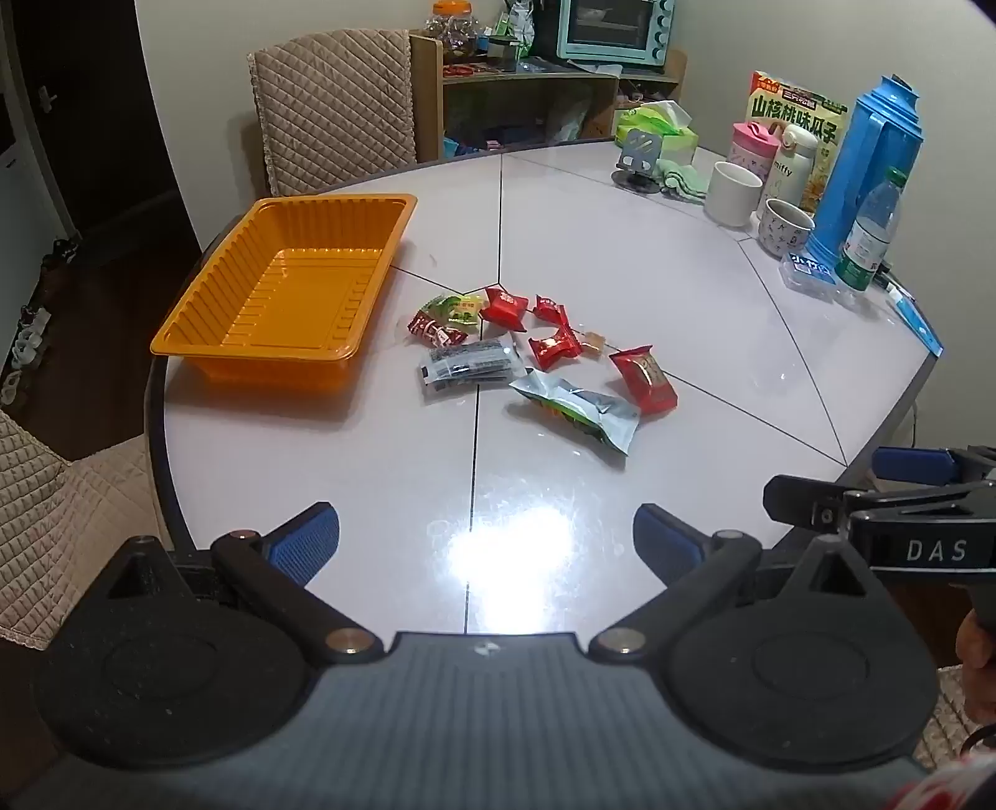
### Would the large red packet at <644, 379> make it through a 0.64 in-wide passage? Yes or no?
no

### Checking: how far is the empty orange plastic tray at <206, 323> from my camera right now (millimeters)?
Depth: 417 mm.

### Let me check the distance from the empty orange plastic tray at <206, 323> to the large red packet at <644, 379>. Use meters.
Looks like 0.434 m.

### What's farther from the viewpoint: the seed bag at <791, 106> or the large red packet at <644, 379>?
The seed bag, it's more distant.

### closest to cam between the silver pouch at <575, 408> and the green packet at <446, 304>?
I'd say the silver pouch.

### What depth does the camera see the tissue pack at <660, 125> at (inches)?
Close to 28.1 in.

